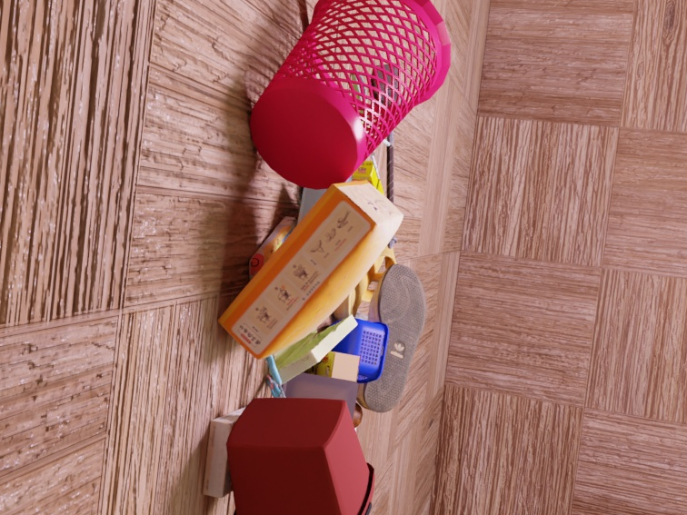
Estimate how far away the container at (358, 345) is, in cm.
128.3
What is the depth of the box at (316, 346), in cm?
113.2
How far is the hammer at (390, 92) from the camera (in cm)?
138.0
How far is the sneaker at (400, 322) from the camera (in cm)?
136.3
